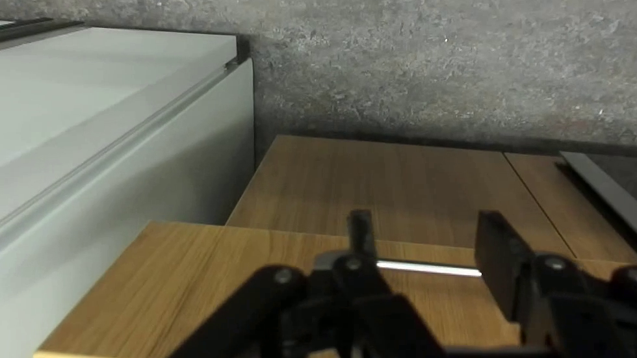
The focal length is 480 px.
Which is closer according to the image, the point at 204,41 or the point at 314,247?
the point at 314,247

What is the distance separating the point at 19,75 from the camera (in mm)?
593

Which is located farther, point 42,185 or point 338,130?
point 338,130

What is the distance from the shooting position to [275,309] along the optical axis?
106mm

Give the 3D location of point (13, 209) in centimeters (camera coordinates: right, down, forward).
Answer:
(-22.7, 2.3, 36.4)

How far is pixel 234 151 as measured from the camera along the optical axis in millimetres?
939

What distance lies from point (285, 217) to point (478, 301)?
1.229 ft

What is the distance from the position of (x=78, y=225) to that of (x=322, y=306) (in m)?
0.399

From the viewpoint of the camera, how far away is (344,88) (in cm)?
101.1

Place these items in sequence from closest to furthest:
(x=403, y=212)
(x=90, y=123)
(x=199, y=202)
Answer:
(x=90, y=123) → (x=403, y=212) → (x=199, y=202)

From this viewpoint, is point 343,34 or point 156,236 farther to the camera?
point 343,34

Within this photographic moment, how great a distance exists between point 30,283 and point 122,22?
80.1 centimetres

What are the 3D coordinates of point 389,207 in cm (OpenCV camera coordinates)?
(10.2, 4.1, 68.8)

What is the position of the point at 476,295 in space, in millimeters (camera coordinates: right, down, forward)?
(108, 79, 320)

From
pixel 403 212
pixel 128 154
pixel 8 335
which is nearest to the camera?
pixel 8 335

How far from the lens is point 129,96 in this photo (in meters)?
0.528

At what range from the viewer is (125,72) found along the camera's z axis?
617 mm

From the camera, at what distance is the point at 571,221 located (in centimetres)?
65.9

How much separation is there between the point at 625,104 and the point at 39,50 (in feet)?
3.460

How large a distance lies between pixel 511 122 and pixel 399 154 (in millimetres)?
283

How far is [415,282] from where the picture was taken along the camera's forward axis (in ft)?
1.090

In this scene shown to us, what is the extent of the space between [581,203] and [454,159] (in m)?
0.229

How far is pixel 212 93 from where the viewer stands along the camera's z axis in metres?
0.789
